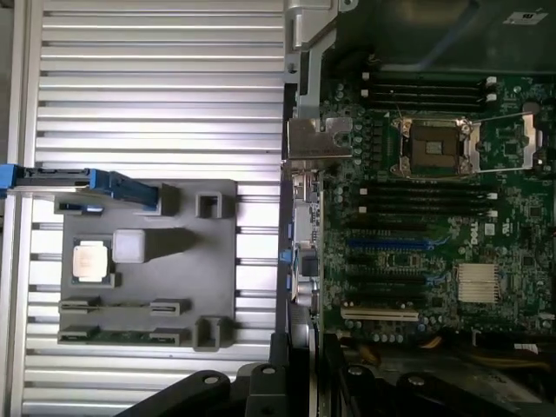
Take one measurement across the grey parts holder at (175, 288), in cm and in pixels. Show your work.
True size ≈ 21.8 cm
Edges: (63, 258), (235, 266)
Size in the image = √((235 - 63)² + (266 - 258)²) = 172 px
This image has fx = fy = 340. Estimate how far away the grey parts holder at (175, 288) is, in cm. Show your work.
Depth = focal length × true size / size in the image = 340 × 21.8 / 172 = 43.1 cm
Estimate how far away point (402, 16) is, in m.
0.31
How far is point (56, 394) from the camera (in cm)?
42.7
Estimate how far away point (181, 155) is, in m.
0.44
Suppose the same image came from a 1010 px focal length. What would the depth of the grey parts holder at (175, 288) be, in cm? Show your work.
Depth = focal length × true size / size in the image = 1010 × 21.8 / 172 = 128.0 cm
